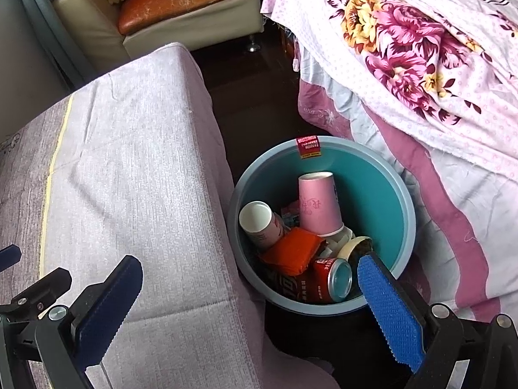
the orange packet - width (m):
0.051
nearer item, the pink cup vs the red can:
red can
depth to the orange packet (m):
0.320
